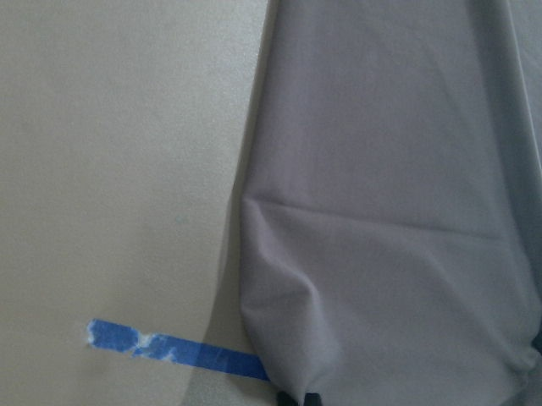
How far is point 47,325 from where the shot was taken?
0.144 m

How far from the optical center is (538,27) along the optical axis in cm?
31.6

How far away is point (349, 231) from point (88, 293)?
0.424 ft

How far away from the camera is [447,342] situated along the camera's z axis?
244mm

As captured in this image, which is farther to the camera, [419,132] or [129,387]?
[419,132]

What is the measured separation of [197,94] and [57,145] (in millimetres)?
61

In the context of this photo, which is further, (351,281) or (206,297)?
(351,281)

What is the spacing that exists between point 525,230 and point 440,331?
115 millimetres

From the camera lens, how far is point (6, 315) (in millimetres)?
138

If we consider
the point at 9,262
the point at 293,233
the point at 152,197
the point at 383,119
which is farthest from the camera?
the point at 383,119

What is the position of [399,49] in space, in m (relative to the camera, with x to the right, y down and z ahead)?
(0.077, -0.094, 0.236)

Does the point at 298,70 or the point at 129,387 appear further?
the point at 298,70

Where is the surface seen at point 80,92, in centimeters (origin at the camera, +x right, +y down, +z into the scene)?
(-7.3, -4.3, 15.1)

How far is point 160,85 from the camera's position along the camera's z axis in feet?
0.544

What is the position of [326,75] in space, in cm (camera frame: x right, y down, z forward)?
(2.9, -6.9, 20.9)

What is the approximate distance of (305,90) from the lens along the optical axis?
0.661ft

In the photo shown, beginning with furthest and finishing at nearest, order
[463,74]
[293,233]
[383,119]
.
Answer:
[463,74] > [383,119] > [293,233]

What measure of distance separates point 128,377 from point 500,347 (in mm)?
240

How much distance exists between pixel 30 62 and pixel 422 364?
9.67 inches

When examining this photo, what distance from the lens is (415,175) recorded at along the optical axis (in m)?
0.241

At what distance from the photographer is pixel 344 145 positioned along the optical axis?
0.701ft

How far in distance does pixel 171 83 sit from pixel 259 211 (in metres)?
0.069

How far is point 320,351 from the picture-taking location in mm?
180
